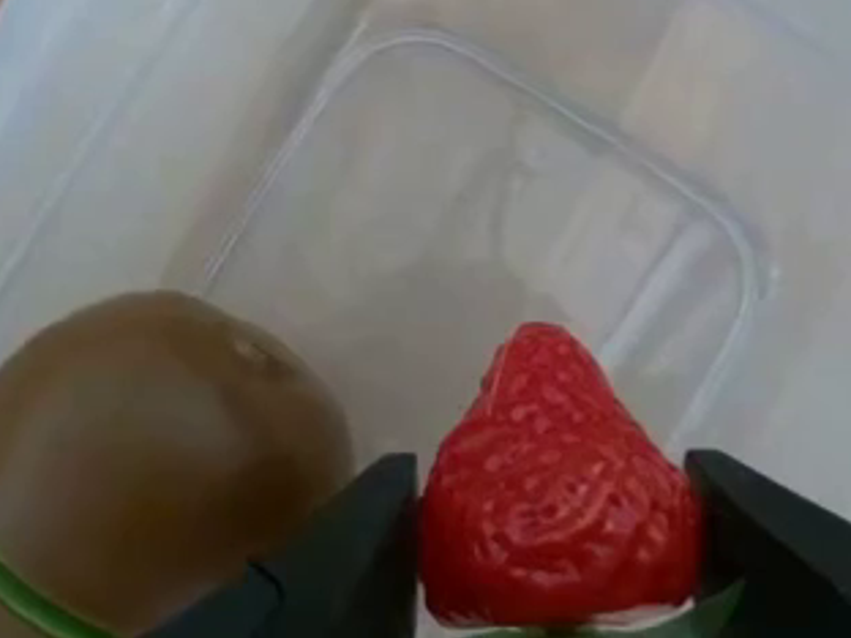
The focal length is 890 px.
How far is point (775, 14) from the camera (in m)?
0.149
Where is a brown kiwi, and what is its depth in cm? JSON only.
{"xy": [143, 456], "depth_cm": 11.1}
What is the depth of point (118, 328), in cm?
11.7
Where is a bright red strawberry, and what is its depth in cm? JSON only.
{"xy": [560, 522], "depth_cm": 8.9}
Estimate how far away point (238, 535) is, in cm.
11.3
